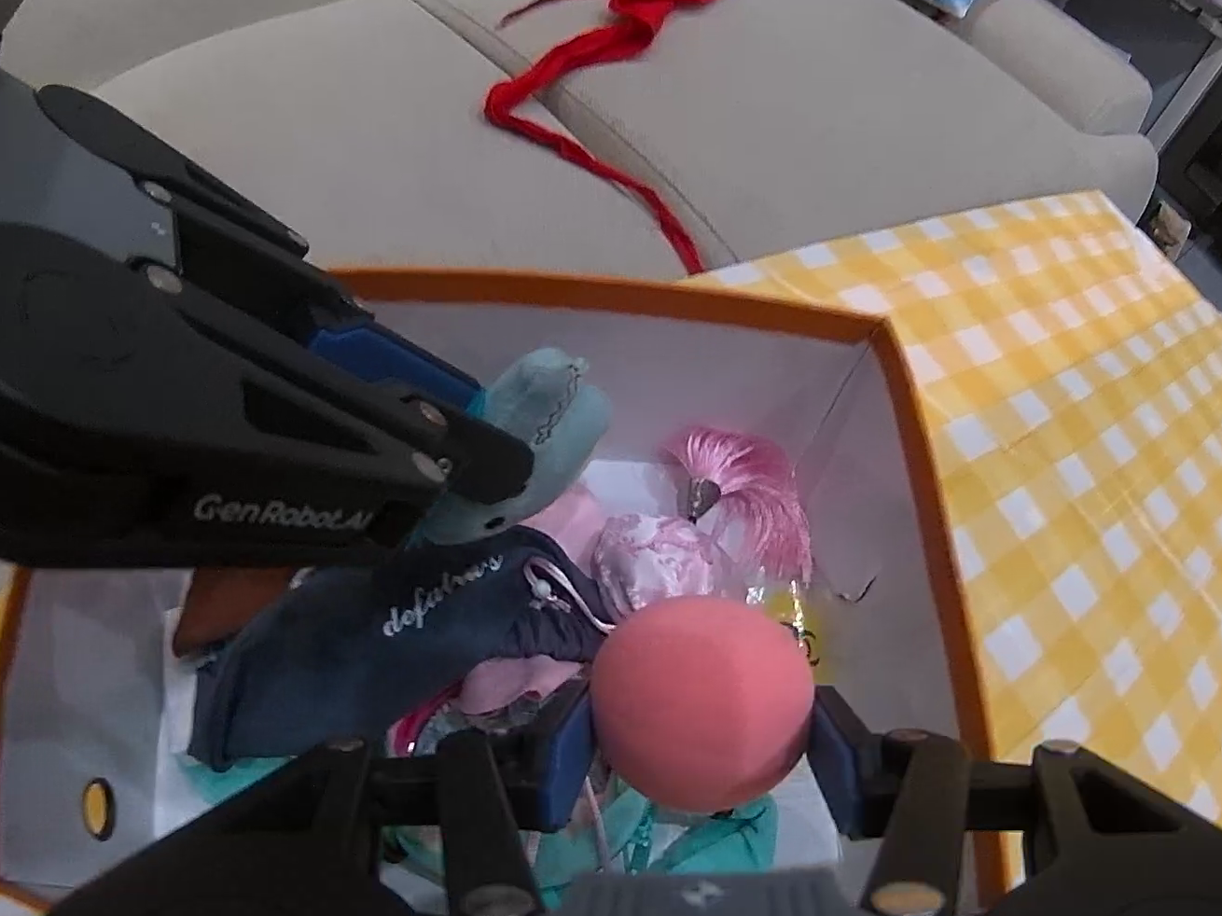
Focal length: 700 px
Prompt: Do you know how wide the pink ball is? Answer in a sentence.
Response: That'd be about 4.3 centimetres.

